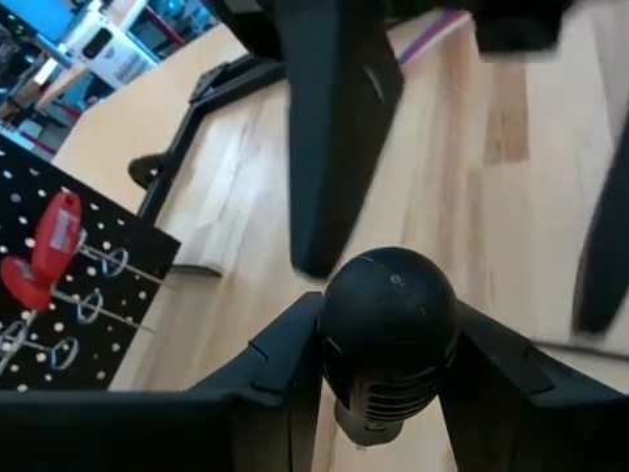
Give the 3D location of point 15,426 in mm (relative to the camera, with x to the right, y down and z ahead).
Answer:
(-25, 16, 36)

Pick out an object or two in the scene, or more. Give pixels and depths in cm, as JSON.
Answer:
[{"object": "black-handled screwdriver", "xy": [391, 308], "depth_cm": 7.6}]

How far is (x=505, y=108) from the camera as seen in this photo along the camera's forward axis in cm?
30.5

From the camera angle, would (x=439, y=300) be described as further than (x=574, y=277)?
No

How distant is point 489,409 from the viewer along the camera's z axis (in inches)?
2.62

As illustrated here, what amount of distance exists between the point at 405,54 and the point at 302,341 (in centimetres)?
39.8

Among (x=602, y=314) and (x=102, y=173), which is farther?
(x=102, y=173)

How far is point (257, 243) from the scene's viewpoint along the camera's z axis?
15.96 inches

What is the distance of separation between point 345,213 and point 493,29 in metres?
0.076

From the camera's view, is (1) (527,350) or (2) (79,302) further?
(2) (79,302)

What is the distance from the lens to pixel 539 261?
23.3 centimetres

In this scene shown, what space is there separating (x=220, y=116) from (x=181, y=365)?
0.374 m

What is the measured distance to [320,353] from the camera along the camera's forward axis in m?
0.087

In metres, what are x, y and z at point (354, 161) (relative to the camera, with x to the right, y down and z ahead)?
(0.009, -0.016, 0.094)

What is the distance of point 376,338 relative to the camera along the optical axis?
0.076m

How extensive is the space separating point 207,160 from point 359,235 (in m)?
0.311

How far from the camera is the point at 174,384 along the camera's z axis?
0.371 meters

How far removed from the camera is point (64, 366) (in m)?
0.365
